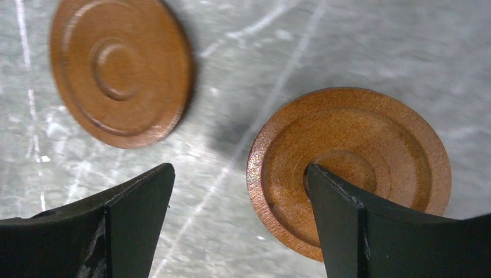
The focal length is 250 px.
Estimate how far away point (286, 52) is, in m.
0.142
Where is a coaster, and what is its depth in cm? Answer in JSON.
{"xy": [345, 128], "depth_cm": 13.7}
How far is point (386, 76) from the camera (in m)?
0.132
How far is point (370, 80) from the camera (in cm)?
13.4
